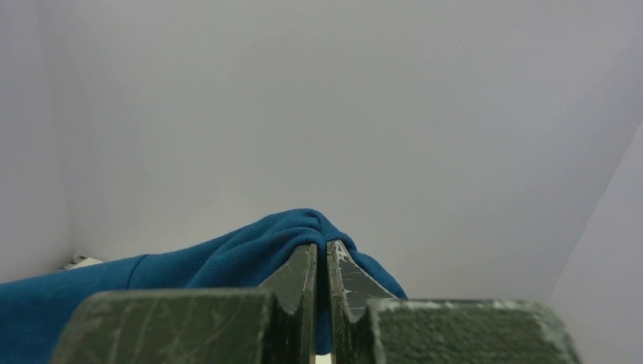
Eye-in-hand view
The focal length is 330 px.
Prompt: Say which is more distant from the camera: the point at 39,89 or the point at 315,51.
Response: point at 39,89

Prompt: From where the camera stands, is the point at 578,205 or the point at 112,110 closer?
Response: point at 578,205

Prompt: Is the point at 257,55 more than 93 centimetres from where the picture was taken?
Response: no

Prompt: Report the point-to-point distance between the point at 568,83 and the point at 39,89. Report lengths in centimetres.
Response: 106.4

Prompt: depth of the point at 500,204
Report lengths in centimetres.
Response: 60.4

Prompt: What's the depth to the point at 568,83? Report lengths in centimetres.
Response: 51.0

